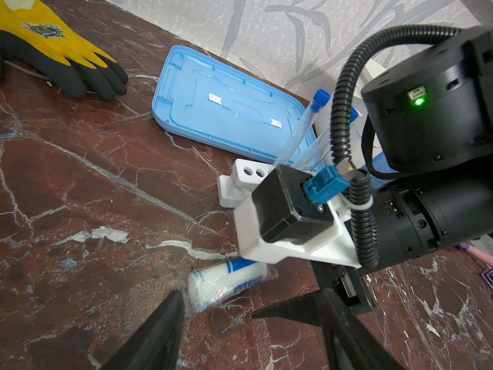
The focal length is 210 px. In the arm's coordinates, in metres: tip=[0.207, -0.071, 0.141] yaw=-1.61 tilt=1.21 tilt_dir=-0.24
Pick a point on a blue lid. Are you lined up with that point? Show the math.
Blue lid: at (215, 105)
Going straight down, the gripper lands at: (182, 337)
Offset right in the picture ≈ -0.008 m, after correcting for the viewing angle (in raw pixels, the point is right of the landing spot)
Offset up in the picture ≈ 0.338 m
Picture right, in the arm's axes = (cos(yaw), sin(yaw)) = (cos(-1.61), sin(-1.61)) = (-0.039, -0.999)
Picture up, in the arm's axes = (-sin(yaw), cos(yaw)) = (0.999, -0.039)
Move = offset right · picture right + offset up · picture up = -0.008 · (-0.039, -0.999) + 0.338 · (0.999, -0.039) = (0.338, -0.005) m
Target = tip + move = (0.207, -0.071) + (0.338, -0.005) = (0.545, -0.076) m
Length of the move = √(0.338² + (-0.005)²) = 0.338 m
Lined up (within 0.02 m)? 0.338 ≥ 0.02, so no
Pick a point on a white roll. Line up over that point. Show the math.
White roll: at (221, 280)
Going straight down, the gripper lands at: (182, 337)
Offset right in the picture ≈ 0.022 m
Offset up in the picture ≈ 0.040 m
Picture right, in the arm's axes = (cos(yaw), sin(yaw)) = (cos(-1.61), sin(-1.61)) = (-0.039, -0.999)
Picture up, in the arm's axes = (-sin(yaw), cos(yaw)) = (0.999, -0.039)
Move = offset right · picture right + offset up · picture up = 0.022 · (-0.039, -0.999) + 0.040 · (0.999, -0.039) = (0.039, -0.024) m
Target = tip + move = (0.207, -0.071) + (0.039, -0.024) = (0.246, -0.095) m
Length of the move = √(0.039² + (-0.024)²) = 0.046 m
Lined up to begin with (within 0.02 m)? 0.046 ≥ 0.02, so no
